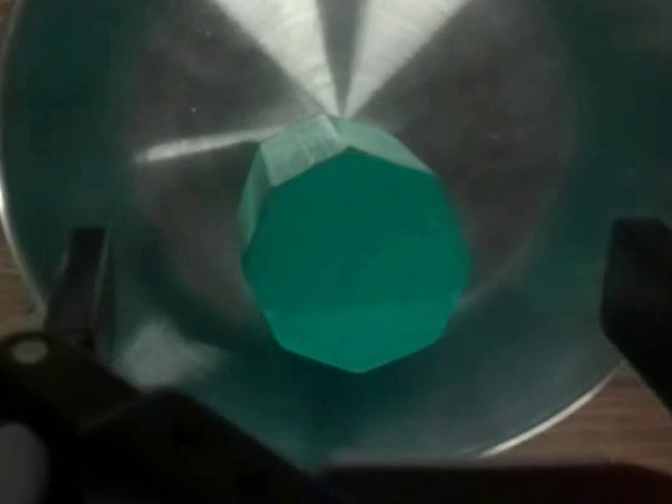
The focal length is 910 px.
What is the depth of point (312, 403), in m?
0.188
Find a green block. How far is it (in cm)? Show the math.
Pixel: (357, 255)
Edge pixels: (248, 282), (449, 201)
Size in the image = sqrt((449 - 248)**2 + (282 - 201)**2) = 217 px
Actual size ~ 3.4 cm
Distance = focal length * actual size / size in the image = 910 * 3.4 / 217 = 14.3 cm
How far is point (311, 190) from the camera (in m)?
0.143
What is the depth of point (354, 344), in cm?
14.8
